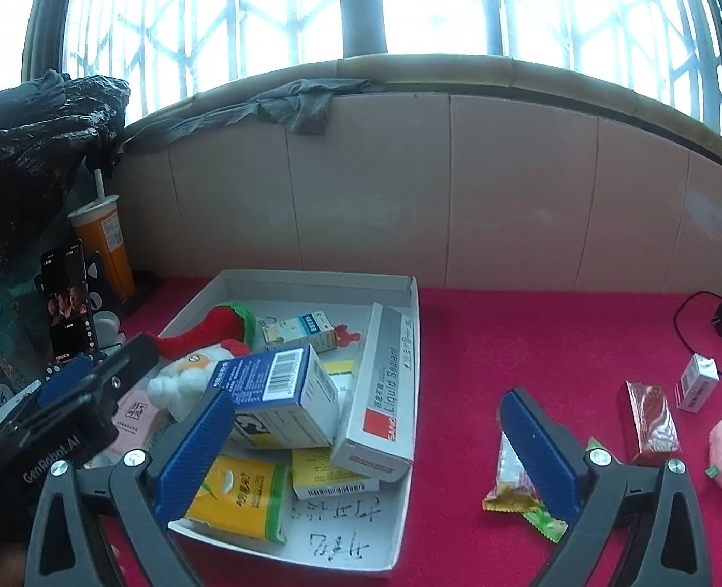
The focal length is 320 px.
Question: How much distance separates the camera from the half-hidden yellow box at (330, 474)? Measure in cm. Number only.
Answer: 18.0

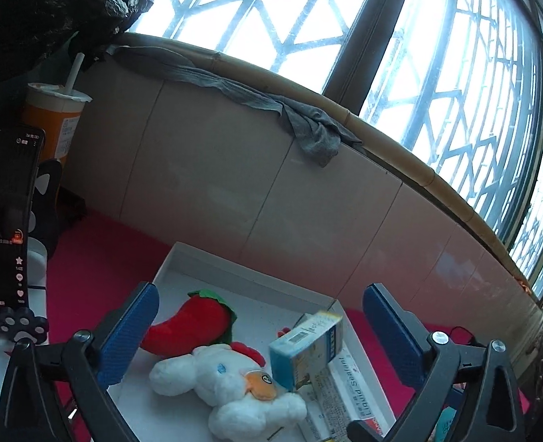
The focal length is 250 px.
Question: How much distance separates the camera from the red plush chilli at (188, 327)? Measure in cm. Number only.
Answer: 18.7

